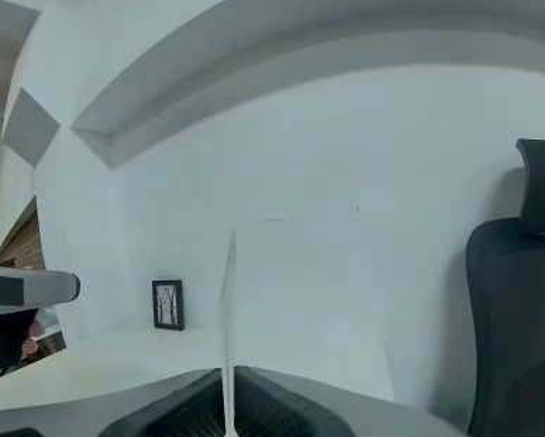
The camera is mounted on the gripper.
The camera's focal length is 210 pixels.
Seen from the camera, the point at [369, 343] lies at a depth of 0.41 m.
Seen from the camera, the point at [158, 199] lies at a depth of 0.60 m.
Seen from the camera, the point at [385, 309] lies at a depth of 0.41 m.
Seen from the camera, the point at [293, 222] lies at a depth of 0.47 m.
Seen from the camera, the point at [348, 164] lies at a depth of 0.44 m.
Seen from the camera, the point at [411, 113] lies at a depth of 0.40 m.
